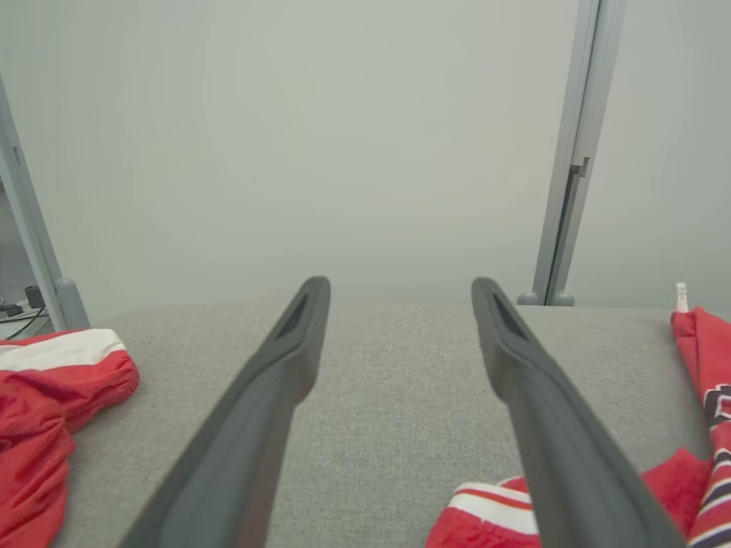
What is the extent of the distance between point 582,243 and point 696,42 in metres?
0.360

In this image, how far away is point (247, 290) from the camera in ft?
2.589

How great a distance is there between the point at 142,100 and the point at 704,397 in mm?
842

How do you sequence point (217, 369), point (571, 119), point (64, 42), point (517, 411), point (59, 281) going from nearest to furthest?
point (517, 411), point (217, 369), point (571, 119), point (64, 42), point (59, 281)

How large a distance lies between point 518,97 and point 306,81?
346 millimetres

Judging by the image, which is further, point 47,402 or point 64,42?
point 64,42

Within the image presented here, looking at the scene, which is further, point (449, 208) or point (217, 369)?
point (449, 208)

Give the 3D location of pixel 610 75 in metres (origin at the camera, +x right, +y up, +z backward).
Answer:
(0.387, 0.316, -0.535)

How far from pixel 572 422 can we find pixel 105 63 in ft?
2.733

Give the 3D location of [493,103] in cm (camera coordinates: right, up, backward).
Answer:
(20.8, 27.8, -57.9)

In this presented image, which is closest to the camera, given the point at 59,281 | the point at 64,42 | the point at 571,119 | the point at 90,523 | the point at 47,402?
the point at 90,523

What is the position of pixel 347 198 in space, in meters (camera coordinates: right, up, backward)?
(-0.030, 0.137, -0.680)

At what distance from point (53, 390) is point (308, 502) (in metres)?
0.188

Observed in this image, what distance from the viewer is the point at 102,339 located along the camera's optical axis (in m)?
0.320

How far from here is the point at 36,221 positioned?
79.7 centimetres

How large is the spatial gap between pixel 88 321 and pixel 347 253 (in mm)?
604

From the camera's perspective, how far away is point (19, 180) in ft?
2.532

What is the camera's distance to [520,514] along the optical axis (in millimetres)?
182

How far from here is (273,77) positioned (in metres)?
0.615

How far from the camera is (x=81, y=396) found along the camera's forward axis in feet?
0.894

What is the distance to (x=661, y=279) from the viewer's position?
0.660 metres

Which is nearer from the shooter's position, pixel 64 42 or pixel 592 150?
pixel 592 150

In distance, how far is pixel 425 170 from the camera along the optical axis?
640 mm
